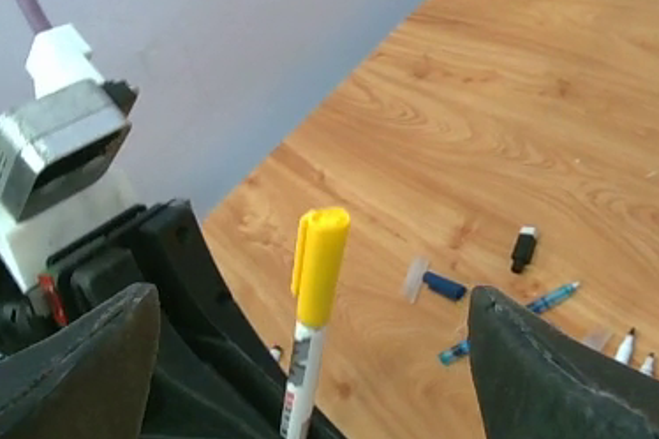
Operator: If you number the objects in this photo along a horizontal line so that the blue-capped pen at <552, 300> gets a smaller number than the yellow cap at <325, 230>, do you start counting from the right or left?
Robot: right
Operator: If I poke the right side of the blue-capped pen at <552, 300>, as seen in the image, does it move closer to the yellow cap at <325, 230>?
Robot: yes
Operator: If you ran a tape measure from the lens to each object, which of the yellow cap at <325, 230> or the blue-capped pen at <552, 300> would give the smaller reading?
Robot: the yellow cap
